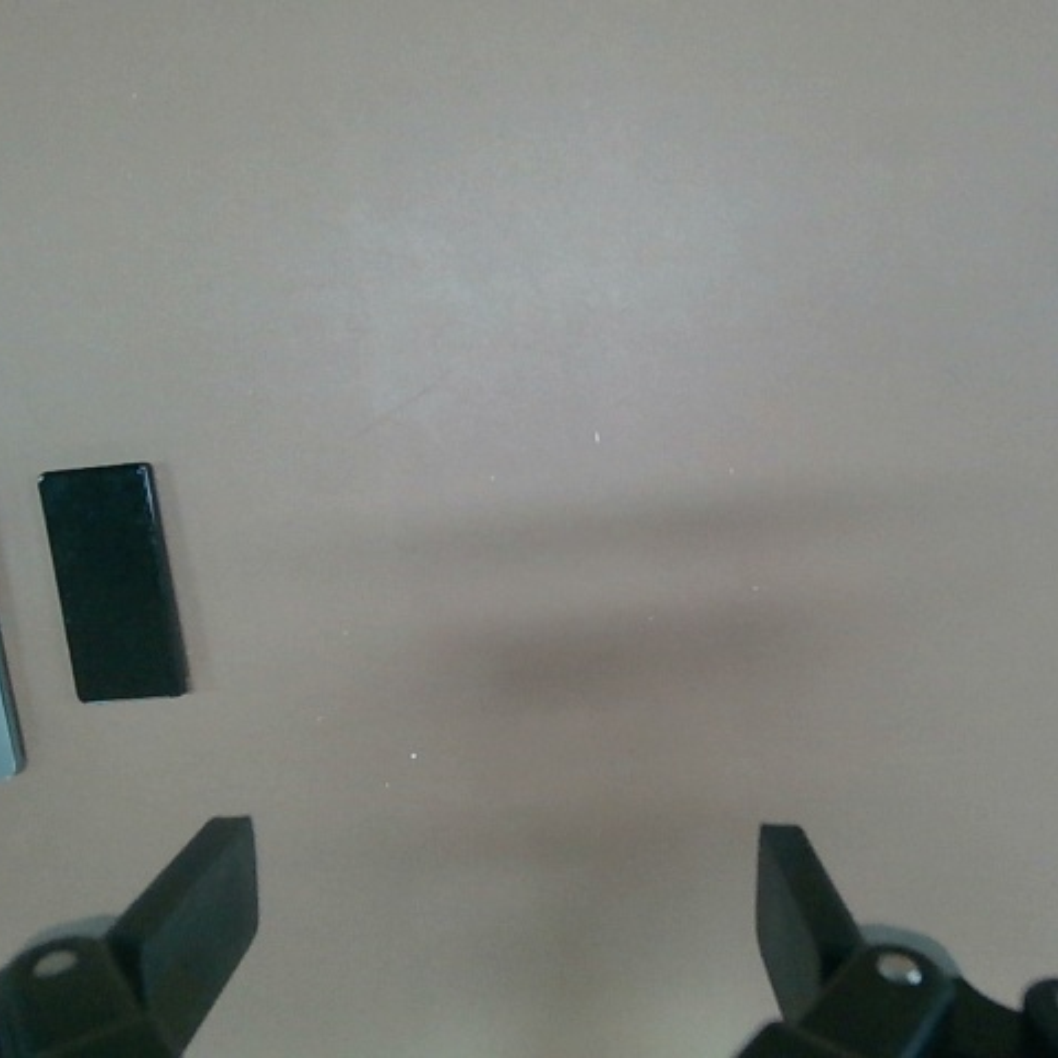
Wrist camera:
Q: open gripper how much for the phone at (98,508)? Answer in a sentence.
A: I'd estimate 7.5 cm.
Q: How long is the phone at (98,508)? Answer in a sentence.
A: It's about 15.4 cm long.
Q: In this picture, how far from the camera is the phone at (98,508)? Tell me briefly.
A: About 55.0 cm.
